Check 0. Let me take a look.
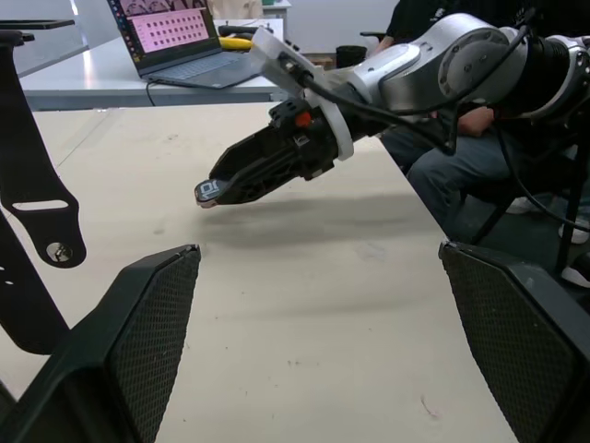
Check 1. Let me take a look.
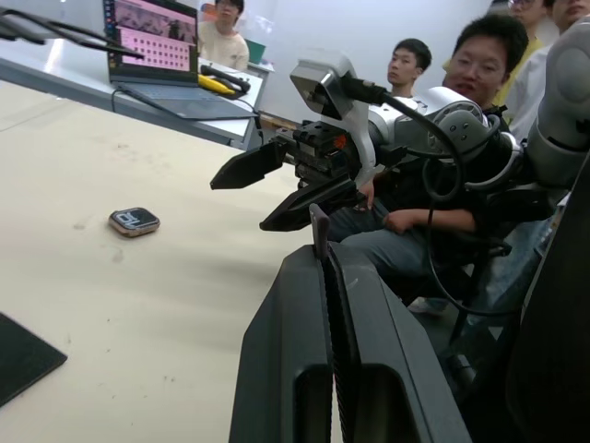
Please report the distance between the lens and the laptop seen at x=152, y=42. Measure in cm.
90.9
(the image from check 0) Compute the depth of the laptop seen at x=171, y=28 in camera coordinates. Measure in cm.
89.4
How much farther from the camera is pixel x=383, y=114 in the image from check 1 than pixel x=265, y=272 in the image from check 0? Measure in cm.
5.1
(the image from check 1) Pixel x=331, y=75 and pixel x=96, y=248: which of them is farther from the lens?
pixel x=96, y=248
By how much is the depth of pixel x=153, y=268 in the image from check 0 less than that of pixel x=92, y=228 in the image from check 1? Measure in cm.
24.6
